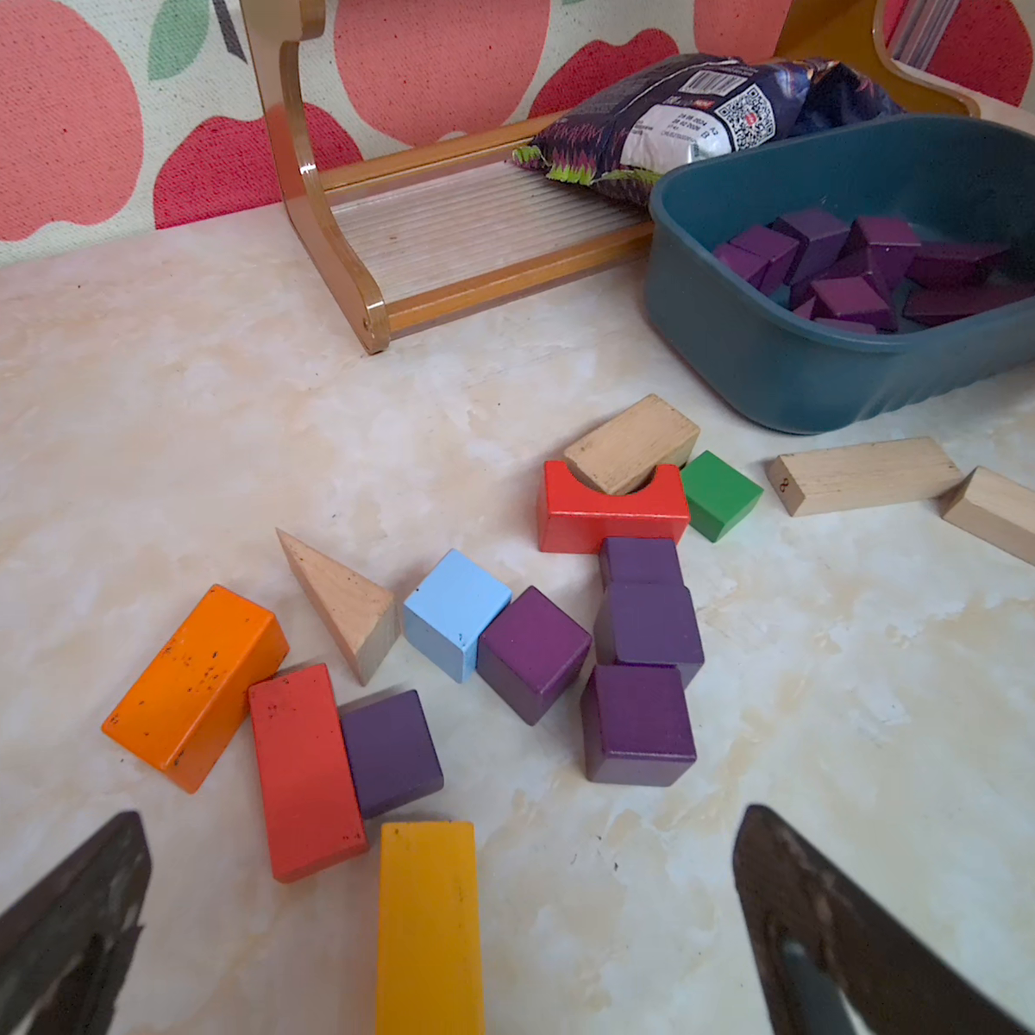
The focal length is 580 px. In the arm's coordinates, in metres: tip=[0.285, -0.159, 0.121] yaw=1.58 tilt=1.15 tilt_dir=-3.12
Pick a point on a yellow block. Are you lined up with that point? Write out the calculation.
Yellow block: pixel (428, 924)
Going straight down, the gripper lands at: (444, 910)
Error right in the picture ≈ -0.004 m
Error up in the picture ≈ -0.003 m
Picture right, in the arm's axes = (cos(yaw), sin(yaw)) = (cos(1.58), sin(1.58)) = (-0.009, 1.000)
Picture up, in the arm's axes = (-sin(yaw), cos(yaw)) = (-1.000, -0.009)
Move = error right * picture right + error up * picture up = -0.004 * (-0.009, 1.000) + (-0.003) * (-1.000, -0.009) = (0.003, -0.004) m
New position = tip + move = (0.285, -0.159) + (0.003, -0.004) = (0.288, -0.163) m
Length of the move = sqrt(0.003^2 + (-0.004)^2) = 0.005 m
Lined up (within 0.02 m)? 0.005 < 0.02, so yes
